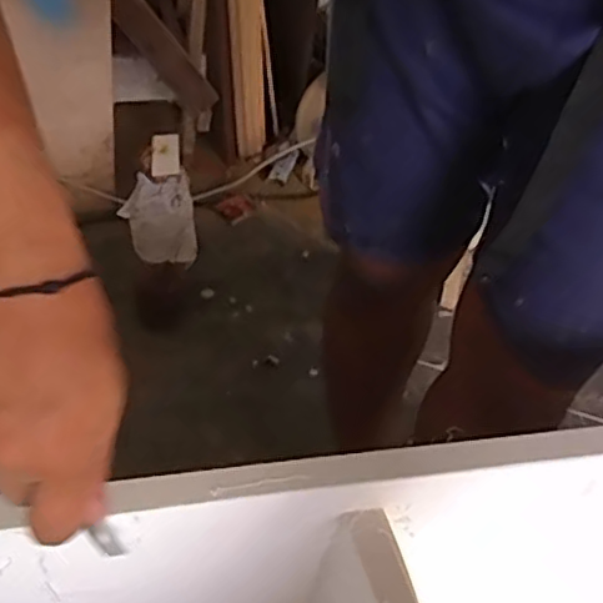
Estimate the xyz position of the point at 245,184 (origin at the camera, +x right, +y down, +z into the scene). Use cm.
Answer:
(-13.5, -25.7, 159.7)

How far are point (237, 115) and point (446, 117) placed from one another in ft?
3.808

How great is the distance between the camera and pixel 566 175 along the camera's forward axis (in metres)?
0.500

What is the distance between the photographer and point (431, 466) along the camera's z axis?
1.205ft

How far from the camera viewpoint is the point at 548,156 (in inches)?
19.57

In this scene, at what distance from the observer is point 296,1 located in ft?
5.664

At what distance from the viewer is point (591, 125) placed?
49.0cm

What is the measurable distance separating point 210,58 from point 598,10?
1.161 meters

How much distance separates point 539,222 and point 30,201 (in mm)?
367

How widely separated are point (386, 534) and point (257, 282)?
40.67 inches

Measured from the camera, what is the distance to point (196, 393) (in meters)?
1.120

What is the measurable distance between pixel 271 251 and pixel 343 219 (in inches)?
31.72

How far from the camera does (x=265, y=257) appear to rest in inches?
57.05

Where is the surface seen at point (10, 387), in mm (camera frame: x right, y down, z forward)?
(-109, 32, 252)

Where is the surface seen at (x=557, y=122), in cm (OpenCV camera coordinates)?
(15.6, -11.2, 49.3)

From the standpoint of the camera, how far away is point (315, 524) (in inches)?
14.69

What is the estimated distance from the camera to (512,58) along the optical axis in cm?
50.0
